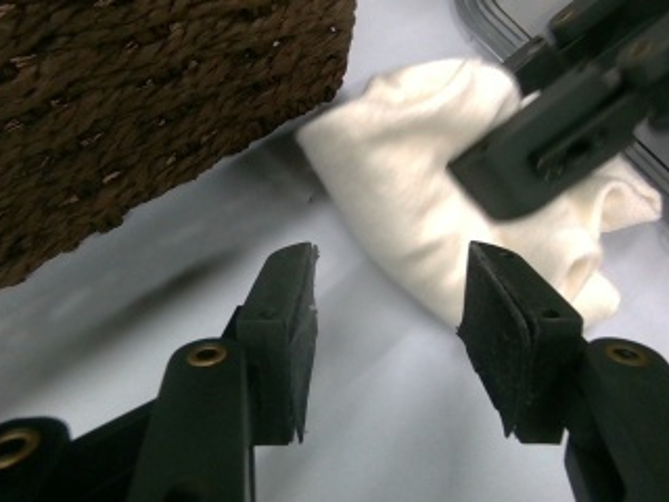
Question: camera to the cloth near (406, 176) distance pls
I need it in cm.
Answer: 11.0 cm.

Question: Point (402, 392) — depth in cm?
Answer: 12.1 cm.

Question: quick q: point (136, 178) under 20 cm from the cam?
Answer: Yes.

